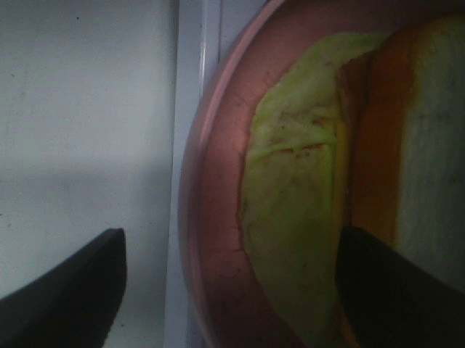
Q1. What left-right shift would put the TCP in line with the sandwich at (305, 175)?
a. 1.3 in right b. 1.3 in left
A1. a

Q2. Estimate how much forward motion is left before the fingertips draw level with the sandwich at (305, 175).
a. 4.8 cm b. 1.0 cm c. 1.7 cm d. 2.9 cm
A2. a

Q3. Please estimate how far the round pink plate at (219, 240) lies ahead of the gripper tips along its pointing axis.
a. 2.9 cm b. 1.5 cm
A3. a

